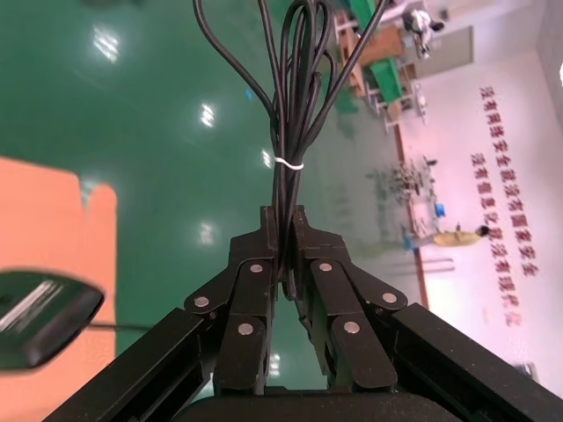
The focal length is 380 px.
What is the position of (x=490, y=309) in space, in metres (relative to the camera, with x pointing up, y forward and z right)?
(-0.917, 3.632, 1.926)

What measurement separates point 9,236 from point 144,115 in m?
0.384

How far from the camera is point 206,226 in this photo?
2.719 feet

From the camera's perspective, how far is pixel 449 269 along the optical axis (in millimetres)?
3807

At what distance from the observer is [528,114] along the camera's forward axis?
3992mm

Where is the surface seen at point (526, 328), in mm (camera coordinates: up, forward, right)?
(-1050, 3516, 2181)

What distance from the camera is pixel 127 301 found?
1.981ft

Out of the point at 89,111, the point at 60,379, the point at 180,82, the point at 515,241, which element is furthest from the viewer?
the point at 515,241

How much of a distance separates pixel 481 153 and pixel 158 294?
4.085 m

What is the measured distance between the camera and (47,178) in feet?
1.529

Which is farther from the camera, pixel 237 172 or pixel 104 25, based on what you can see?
pixel 237 172

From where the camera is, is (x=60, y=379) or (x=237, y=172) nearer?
(x=60, y=379)

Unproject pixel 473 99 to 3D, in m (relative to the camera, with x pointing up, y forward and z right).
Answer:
(1.174, 4.162, 2.021)

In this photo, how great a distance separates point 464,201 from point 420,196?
417 mm

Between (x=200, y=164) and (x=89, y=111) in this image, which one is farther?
(x=200, y=164)

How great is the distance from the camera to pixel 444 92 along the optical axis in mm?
4257

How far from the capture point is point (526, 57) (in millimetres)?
4138

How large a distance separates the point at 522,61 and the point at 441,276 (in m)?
2.415

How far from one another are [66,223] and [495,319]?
3.969 meters

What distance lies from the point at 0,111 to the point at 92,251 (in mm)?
219

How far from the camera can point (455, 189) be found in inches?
156.48

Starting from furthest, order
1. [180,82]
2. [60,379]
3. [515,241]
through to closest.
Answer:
[515,241]
[180,82]
[60,379]

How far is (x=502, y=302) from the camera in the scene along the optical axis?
3.619 metres
